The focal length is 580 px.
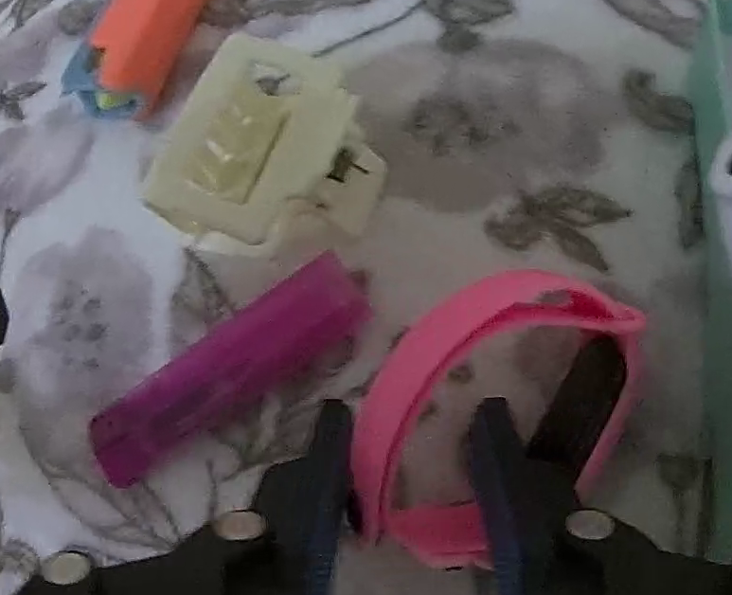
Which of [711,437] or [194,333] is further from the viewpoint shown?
[194,333]

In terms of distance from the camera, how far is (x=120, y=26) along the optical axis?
0.550ft

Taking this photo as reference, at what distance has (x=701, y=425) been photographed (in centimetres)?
11.5

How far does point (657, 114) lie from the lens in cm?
13.8

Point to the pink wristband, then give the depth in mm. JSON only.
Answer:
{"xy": [404, 381], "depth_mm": 105}

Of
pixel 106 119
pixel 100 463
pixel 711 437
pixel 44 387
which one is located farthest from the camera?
pixel 106 119

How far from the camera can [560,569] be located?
7.2 centimetres

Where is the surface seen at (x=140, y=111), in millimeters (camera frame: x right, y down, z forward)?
(-74, -59, 173)

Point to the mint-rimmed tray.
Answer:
(727,260)

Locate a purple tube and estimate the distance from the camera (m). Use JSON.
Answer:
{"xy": [230, 383], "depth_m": 0.133}

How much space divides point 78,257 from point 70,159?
0.130ft

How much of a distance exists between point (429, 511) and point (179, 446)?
6.5 cm

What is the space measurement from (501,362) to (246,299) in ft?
0.22

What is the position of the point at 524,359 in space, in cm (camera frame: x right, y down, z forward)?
(3.6, 1.4, 12.9)

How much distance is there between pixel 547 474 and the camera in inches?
3.72

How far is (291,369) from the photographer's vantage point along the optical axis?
0.14m

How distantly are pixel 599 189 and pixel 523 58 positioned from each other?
0.05 m

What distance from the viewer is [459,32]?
159 millimetres

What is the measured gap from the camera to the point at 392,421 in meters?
0.10

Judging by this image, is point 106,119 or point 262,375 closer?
point 262,375
